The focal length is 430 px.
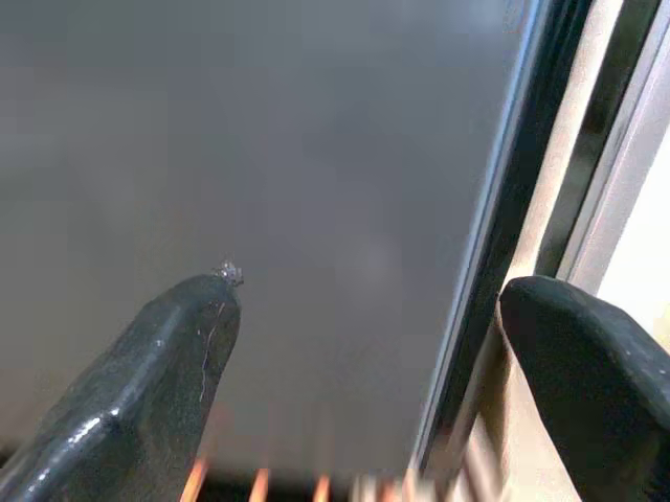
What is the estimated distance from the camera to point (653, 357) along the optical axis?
0.202ft

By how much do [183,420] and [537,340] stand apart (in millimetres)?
67

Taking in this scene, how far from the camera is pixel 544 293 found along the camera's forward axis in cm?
9.1

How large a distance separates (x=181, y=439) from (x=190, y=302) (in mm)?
22

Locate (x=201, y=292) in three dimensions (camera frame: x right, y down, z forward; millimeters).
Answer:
(-26, 7, 79)

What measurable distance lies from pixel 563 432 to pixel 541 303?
0.03 metres

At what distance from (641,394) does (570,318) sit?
0.074 ft

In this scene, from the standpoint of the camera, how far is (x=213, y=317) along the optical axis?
7.7cm

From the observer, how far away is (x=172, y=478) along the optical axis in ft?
0.21

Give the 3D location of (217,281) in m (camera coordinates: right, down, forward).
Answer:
(-0.026, 0.006, 0.086)

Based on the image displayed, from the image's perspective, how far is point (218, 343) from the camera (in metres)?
0.08

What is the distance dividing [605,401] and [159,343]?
67 mm

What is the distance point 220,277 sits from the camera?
0.316 feet

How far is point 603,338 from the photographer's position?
0.225 feet

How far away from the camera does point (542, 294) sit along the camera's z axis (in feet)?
0.30

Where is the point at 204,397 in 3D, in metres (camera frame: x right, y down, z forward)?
(-0.024, 0.025, 0.073)

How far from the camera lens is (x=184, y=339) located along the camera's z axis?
0.221ft
